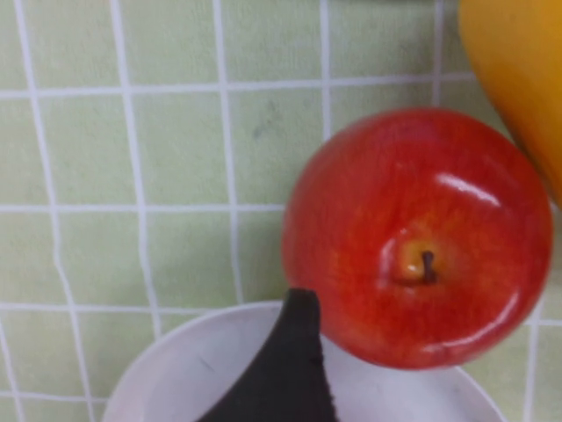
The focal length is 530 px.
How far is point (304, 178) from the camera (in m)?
0.163
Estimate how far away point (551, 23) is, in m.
0.134
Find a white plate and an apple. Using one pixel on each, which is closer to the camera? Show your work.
White plate: pixel (186, 371), depth ≈ 24.7 cm
Apple: pixel (418, 235), depth ≈ 14.0 cm
Compare the depths: 14.0 < 24.7
Answer: apple
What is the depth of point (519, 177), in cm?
14.4
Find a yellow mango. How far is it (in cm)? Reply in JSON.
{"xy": [512, 37], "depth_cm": 14.0}
